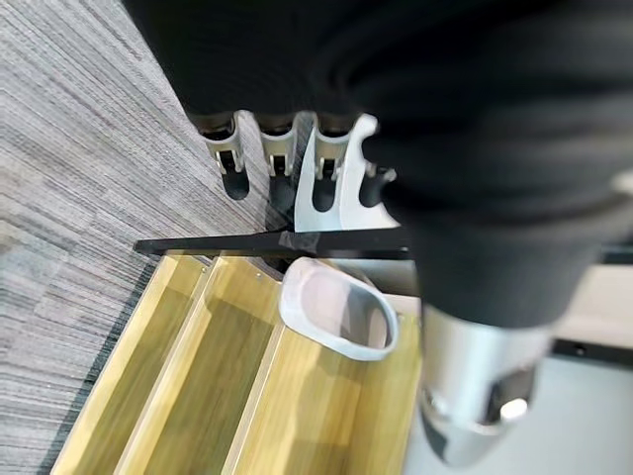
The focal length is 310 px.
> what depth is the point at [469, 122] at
Around 0.043 m
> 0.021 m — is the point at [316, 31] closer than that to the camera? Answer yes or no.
No
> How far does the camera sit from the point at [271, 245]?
Around 0.332 m
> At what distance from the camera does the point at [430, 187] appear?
Around 0.051 m
